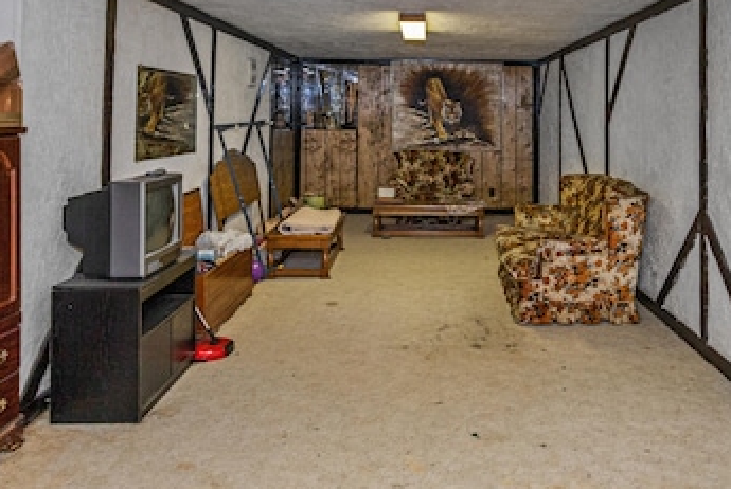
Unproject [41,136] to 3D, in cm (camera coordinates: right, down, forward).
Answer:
(-156, -54, 358)

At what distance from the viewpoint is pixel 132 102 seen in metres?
4.63

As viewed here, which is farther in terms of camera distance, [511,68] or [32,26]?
[511,68]

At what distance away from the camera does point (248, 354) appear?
4490 millimetres

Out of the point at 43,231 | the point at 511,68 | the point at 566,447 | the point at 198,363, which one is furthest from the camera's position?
the point at 511,68

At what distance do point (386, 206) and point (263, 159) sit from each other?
1.58m

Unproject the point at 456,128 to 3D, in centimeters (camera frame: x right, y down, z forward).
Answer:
(134, -171, 1003)

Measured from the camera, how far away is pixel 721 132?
3830 mm

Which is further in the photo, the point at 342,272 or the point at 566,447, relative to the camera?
the point at 342,272

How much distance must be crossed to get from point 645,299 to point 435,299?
1653 mm

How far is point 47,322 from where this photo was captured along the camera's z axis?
380 cm

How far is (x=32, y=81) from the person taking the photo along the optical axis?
3.49m

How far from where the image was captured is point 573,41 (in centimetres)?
703

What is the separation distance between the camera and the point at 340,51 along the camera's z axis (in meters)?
8.67

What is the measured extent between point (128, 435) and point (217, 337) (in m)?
1.34

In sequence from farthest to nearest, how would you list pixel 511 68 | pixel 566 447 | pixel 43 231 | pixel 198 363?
pixel 511 68
pixel 198 363
pixel 43 231
pixel 566 447

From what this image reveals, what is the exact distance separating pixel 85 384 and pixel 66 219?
822 mm

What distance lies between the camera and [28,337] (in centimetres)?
363

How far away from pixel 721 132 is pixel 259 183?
516 cm

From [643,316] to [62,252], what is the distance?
3845 mm

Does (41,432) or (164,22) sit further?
(164,22)

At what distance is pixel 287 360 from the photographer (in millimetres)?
4356

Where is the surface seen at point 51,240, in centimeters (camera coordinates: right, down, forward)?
(-157, -3, 376)
